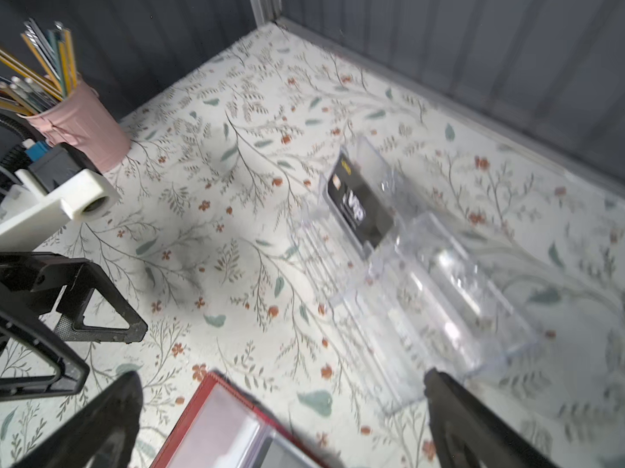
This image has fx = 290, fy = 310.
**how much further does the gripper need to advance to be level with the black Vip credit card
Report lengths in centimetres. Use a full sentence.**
The gripper's remaining advance to be level with the black Vip credit card is 16.9 centimeters.

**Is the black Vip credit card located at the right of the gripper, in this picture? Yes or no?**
Yes

